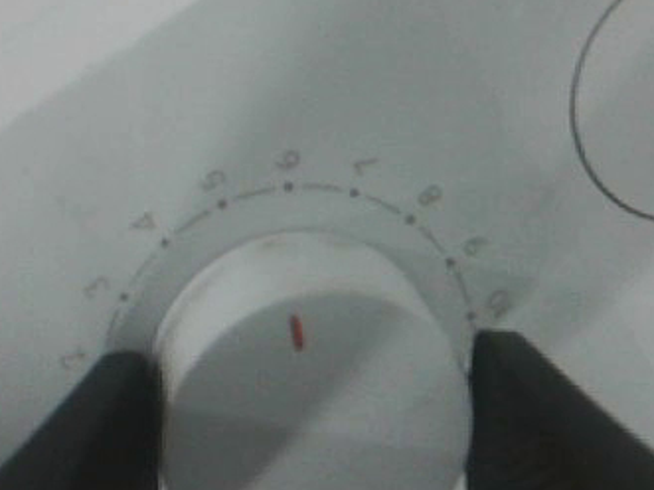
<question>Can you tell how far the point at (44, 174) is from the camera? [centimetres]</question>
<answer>About 11 centimetres.</answer>
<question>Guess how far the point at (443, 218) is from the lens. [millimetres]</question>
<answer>Roughly 124 millimetres from the viewpoint.</answer>
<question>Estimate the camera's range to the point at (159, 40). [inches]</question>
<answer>4 inches from the camera.</answer>
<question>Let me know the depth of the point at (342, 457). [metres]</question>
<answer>Roughly 0.11 metres.</answer>
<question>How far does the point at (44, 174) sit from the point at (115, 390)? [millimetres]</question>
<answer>I'd say 26 millimetres.</answer>
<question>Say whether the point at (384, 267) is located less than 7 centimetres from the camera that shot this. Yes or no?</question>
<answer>No.</answer>
